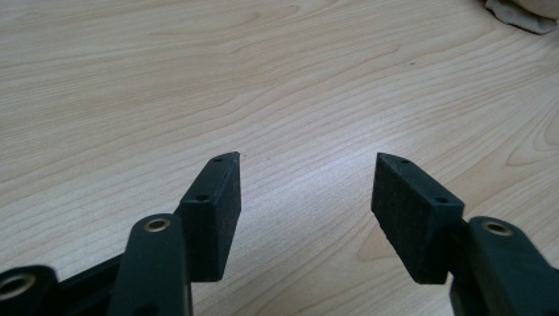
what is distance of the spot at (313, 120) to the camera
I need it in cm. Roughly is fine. 19 cm
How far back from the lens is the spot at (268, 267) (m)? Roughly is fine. 0.14 m
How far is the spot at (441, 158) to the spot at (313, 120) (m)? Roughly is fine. 0.09 m
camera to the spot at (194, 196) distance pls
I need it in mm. 73 mm
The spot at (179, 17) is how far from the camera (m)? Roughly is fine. 0.25 m
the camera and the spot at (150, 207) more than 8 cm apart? Yes
